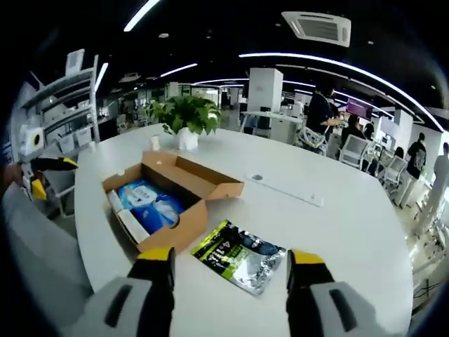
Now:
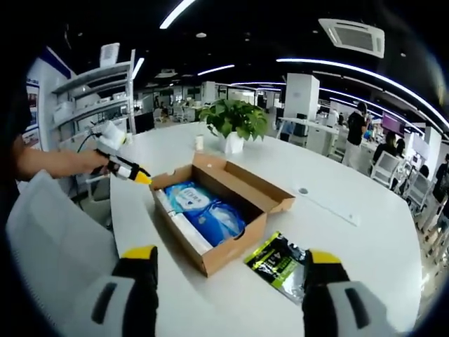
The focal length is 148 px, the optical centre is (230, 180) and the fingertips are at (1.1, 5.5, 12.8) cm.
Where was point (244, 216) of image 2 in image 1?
[185, 206]
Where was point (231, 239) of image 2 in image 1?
[167, 228]
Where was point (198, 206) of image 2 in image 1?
[146, 201]
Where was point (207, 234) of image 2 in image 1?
[148, 226]
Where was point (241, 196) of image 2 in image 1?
[183, 187]
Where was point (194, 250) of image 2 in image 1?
[136, 242]
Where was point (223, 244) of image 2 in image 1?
[158, 233]
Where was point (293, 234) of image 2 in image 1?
[243, 220]
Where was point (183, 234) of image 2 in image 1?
[128, 229]
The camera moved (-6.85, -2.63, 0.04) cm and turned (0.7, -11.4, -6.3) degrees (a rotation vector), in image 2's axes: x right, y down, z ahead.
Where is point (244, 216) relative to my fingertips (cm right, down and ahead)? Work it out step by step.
In image 1: (185, 206)
Lens distortion: small
Without the rotation = (185, 206) rotated by (-0.7, 11.4, 6.3) degrees = (213, 203)
Disparity in x = 213 - 244 = -31 px
Pixels from centre = 213 - 230 = -17 px
Depth = (focal length * move right - pixels from centre * move ahead) / disparity = (148 * (-6.85) - (-17) * 0.04) / (-31) = (-1013.8 - (-0.68)) / (-31) = -1013.12 / (-31) = 32.7 cm
Right of the camera = (x - centre x) * depth / focal length = (244 - 230) * 32.7 / 148 = 3.1 cm
Down from the camera = (y - centre y) * depth / focal length = (216 - 180) * 32.7 / 148 = 8.0 cm
From the fingertips = (right, down, depth) - fingertips = (3.1, 8.0, 32.7) - (1.1, 5.5, 12.8) = (2.0, 2.5, 19.9) cm
Would closing now pinch that exact spot? no
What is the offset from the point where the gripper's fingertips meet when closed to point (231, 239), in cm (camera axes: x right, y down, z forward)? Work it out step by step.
In image 1: (167, 228)
Lens distortion: too large to triangulate
Estimated depth ~ 22.7 cm
Right of the camera ~ 0.2 cm
Down from the camera ~ 9.6 cm
From the fingertips = (right, down, depth) - fingertips = (0.2, 9.6, 22.7) - (1.1, 5.5, 12.8) = (-0.9, 4.1, 9.9) cm
Would closing now pinch that exact spot? no
